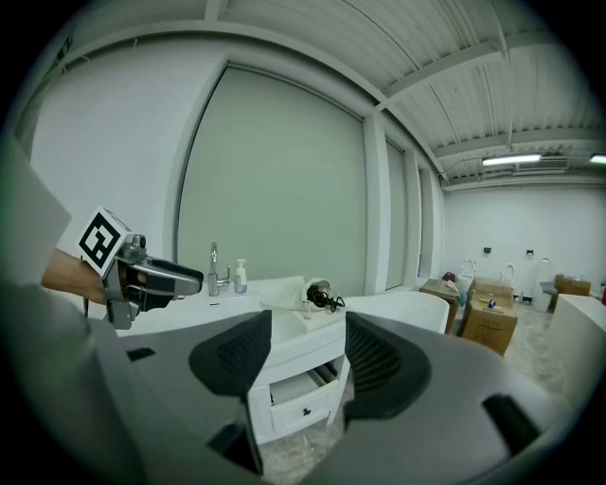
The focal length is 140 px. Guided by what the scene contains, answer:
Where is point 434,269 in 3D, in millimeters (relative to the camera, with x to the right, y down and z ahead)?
(2754, 594, 2428)

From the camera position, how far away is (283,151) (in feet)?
3.157

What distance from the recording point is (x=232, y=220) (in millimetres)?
819

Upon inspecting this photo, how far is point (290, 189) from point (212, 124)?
732 millimetres

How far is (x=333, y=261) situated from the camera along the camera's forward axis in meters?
1.226

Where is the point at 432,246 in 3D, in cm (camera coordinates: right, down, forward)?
(250.2, 9.8, 228.3)

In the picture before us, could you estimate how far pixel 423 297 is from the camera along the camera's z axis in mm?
1294

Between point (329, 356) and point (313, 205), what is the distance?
0.974m

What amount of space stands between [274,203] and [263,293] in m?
0.583

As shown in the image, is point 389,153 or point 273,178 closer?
point 273,178

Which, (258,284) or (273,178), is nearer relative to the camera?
(258,284)

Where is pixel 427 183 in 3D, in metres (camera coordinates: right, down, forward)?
(2.518, -1.212, 2.303)

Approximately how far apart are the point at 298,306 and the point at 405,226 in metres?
2.201

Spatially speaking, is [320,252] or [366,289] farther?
[366,289]

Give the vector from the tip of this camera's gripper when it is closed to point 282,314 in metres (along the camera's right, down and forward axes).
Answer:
(-0.092, 0.262, 0.466)

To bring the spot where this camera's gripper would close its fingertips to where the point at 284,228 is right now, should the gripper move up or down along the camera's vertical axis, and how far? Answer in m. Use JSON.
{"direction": "up", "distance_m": 0.144}

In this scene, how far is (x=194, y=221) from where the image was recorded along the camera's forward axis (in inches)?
28.02

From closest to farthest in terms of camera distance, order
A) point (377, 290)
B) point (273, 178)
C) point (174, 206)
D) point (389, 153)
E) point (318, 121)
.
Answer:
point (174, 206) < point (273, 178) < point (318, 121) < point (377, 290) < point (389, 153)

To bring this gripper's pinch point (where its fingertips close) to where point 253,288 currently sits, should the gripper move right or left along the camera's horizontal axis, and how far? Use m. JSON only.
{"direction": "left", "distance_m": 0.278}

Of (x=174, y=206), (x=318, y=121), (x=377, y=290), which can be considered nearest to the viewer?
(x=174, y=206)

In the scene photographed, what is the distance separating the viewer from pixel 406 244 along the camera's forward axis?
2.005 meters

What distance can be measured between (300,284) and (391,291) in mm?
1578

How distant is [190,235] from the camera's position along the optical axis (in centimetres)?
70.2

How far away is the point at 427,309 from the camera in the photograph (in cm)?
121.4

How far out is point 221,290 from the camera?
0.644m

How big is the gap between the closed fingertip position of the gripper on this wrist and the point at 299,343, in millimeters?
322

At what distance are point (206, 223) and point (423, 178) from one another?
366.3cm
